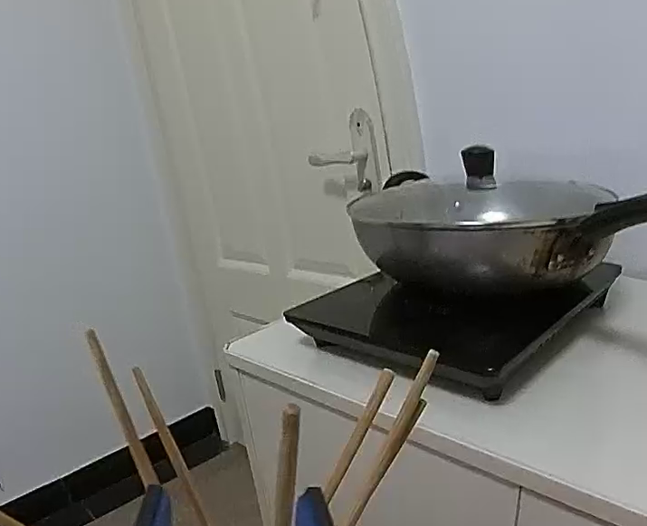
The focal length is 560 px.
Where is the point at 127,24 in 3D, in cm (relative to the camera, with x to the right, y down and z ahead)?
(-56.4, -75.8, 155.0)

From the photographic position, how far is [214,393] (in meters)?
1.83

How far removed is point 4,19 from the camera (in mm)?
1324

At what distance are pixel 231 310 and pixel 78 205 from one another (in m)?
0.55

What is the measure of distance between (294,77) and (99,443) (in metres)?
1.25

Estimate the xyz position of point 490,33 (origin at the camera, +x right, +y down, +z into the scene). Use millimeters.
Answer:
(266, -360, 798)

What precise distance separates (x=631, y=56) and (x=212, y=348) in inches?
57.87

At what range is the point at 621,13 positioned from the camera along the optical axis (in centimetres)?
63.4

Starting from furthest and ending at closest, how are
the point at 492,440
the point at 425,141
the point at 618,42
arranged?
the point at 425,141, the point at 618,42, the point at 492,440

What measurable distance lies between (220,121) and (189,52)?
0.22 meters

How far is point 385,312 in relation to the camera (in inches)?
23.65

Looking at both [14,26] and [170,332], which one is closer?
[14,26]

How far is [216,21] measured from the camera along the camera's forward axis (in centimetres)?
126.8

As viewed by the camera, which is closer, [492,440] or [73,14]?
[492,440]

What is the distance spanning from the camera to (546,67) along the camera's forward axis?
74.8 cm

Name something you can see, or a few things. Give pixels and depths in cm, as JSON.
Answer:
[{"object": "lidded wok", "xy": [481, 226], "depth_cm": 49.5}, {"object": "induction hob", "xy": [459, 326], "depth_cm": 54.4}]

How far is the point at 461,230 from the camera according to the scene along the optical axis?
19.79 inches

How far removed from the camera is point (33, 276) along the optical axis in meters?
1.45
